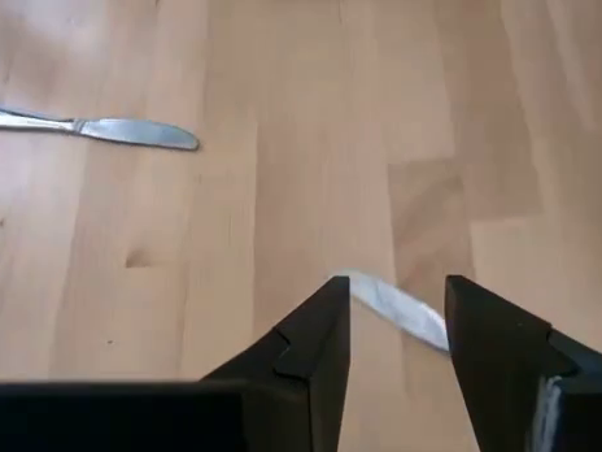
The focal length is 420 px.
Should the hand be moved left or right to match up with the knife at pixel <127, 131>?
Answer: Left
